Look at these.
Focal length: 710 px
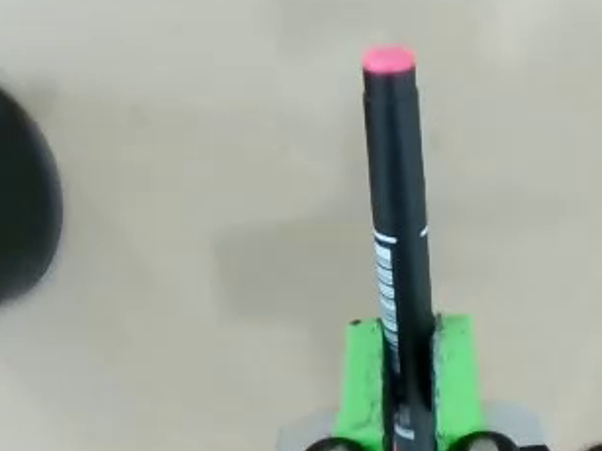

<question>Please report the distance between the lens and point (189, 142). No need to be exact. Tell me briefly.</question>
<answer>From the lens, point (189, 142) is about 21 cm away.</answer>
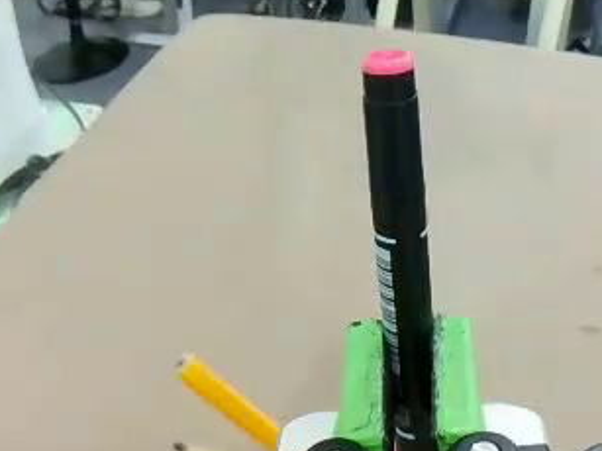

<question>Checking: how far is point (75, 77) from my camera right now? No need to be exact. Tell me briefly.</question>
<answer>The camera sees point (75, 77) at a depth of 240 cm.</answer>
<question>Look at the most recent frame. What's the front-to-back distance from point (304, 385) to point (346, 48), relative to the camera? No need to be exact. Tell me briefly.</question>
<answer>With point (304, 385) set to zero depth, point (346, 48) sits at 30 cm.</answer>
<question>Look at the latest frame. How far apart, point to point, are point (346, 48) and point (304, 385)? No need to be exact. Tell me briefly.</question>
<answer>The 3D distance between point (346, 48) and point (304, 385) comes to 39 cm.</answer>
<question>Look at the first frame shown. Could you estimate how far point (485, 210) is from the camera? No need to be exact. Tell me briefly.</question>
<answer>In camera coordinates, point (485, 210) has a depth of 20 cm.</answer>
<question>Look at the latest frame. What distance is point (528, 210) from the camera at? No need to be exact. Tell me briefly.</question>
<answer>The range from the camera to point (528, 210) is 47 cm.</answer>
